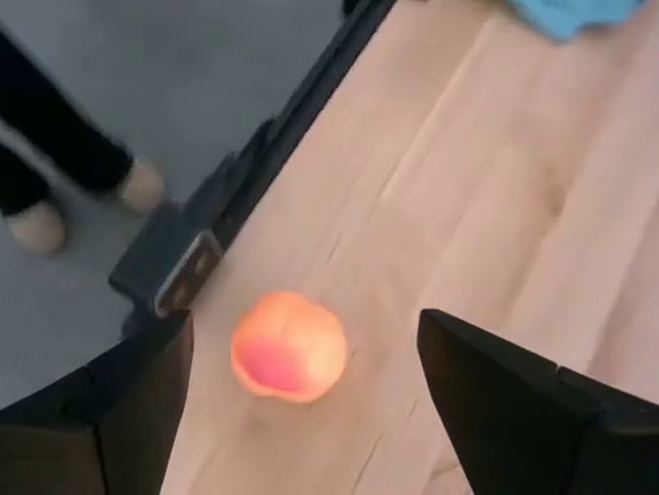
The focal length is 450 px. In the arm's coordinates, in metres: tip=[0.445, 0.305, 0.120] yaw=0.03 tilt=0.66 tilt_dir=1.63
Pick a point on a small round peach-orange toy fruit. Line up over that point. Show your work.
Small round peach-orange toy fruit: at (288, 338)
Going straight down, the gripper lands at: (300, 353)
Offset right in the image: about -0.005 m
Offset up in the image: about 0.006 m
Image right, in the arm's axes = (cos(yaw), sin(yaw)) = (cos(0.03), sin(0.03)) = (1.000, 0.030)
Image up, in the arm's axes = (-sin(yaw), cos(yaw)) = (-0.030, 1.000)
Move = offset right * image right + offset up * image up = -0.005 * (1.000, 0.030) + 0.006 * (-0.030, 1.000) = (-0.005, 0.006) m
Goal = tip + move = (0.445, 0.305) + (-0.005, 0.006) = (0.440, 0.311) m
Distance to move = sqrt((-0.005)^2 + 0.006^2) = 0.008 m
Lined up to begin with (within 0.02 m)? 0.008 < 0.02, so yes
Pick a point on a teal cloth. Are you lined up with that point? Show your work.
Teal cloth: at (563, 22)
Going straight down, the gripper lands at: (300, 353)
Offset right in the image: about 0.172 m
Offset up in the image: about 0.208 m
Image right, in the arm's axes = (cos(yaw), sin(yaw)) = (cos(0.03), sin(0.03)) = (1.000, 0.030)
Image up, in the arm's axes = (-sin(yaw), cos(yaw)) = (-0.030, 1.000)
Move = offset right * image right + offset up * image up = 0.172 * (1.000, 0.030) + 0.208 * (-0.030, 1.000) = (0.166, 0.213) m
Goal = tip + move = (0.445, 0.305) + (0.166, 0.213) = (0.611, 0.518) m
Distance to move = sqrt(0.166^2 + 0.213^2) = 0.270 m
Lined up (within 0.02 m)? 0.270 >= 0.02, so no
